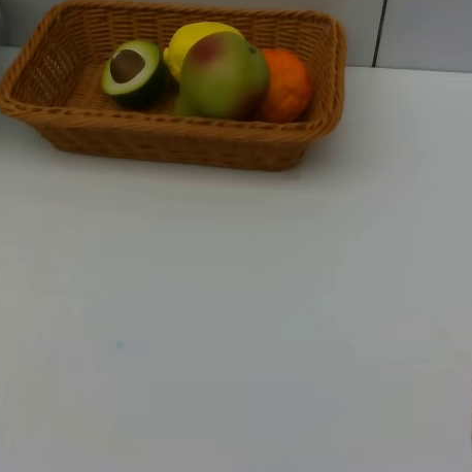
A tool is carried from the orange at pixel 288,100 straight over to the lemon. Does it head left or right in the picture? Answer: left
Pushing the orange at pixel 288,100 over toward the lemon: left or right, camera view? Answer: left
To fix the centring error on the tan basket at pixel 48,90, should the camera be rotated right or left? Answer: left
